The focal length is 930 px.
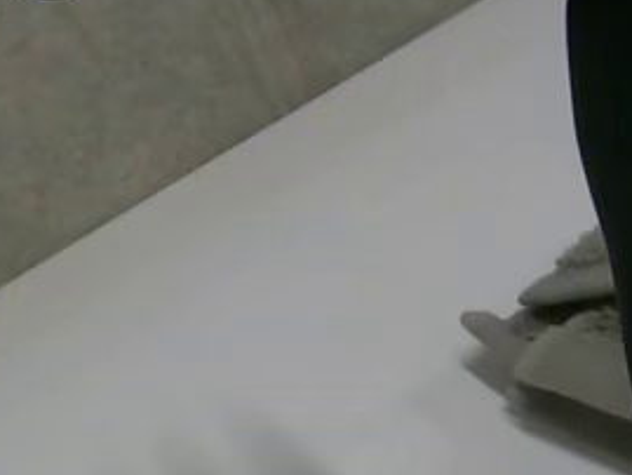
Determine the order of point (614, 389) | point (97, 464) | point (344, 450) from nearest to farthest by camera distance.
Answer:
1. point (614, 389)
2. point (344, 450)
3. point (97, 464)

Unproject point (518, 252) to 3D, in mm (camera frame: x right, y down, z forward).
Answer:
(79, 7, 374)

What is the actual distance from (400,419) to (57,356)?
25.6 cm

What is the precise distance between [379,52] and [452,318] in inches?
17.55

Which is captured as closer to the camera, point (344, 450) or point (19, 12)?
point (344, 450)

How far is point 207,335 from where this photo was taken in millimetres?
431

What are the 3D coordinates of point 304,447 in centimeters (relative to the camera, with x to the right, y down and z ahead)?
(-0.4, 7.3, 31.6)

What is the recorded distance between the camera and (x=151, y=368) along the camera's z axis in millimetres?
427

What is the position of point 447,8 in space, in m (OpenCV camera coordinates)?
(0.104, -0.182, 0.776)

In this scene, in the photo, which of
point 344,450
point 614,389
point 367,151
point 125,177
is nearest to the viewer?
point 614,389

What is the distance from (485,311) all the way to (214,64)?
42.3cm

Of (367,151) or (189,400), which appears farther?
(367,151)

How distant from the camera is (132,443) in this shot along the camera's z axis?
1.219ft

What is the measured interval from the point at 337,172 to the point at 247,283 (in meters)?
0.12

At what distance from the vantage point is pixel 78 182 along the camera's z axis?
2.253 feet

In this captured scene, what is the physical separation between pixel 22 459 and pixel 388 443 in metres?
0.19

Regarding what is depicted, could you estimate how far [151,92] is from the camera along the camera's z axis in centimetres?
69.5

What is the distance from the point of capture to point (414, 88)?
0.65 m

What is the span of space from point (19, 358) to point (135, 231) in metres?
0.15

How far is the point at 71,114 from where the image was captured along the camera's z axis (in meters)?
0.67

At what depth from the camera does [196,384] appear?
0.39 meters

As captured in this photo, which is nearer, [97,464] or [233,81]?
[97,464]

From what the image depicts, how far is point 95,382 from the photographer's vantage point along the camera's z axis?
0.44 m
